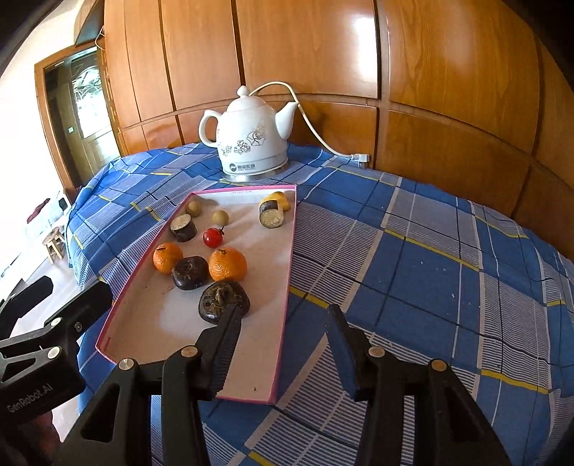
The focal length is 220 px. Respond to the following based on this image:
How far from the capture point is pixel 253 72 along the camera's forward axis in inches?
17.98

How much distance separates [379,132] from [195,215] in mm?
431

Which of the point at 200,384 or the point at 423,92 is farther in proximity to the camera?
the point at 423,92

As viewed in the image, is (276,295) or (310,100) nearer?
(276,295)

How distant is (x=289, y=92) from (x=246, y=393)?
0.603 m

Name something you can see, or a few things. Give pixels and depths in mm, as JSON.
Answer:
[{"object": "red cherry tomato", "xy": [212, 237], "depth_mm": 276}, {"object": "pink-rimmed white tray", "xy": [172, 333], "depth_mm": 197}, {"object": "white ceramic kettle", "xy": [251, 143], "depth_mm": 385}, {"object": "cloth-covered table", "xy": [413, 272], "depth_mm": 240}]

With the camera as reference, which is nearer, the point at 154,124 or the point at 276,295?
the point at 276,295

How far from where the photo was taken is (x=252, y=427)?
13.3cm

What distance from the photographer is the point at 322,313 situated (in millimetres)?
211

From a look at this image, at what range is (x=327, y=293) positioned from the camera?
22.8 cm

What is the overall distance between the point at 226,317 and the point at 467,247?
0.360 metres

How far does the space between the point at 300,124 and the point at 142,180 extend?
494 millimetres

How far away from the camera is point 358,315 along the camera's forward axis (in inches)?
8.10

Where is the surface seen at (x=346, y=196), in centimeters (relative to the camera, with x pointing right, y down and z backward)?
(11.0, -9.2, -36.2)

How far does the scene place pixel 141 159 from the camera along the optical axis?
28.12 inches

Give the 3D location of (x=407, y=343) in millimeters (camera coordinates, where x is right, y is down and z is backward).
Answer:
(122, 91, -176)

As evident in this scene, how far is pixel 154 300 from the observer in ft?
0.749

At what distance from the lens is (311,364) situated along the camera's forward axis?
0.173 meters
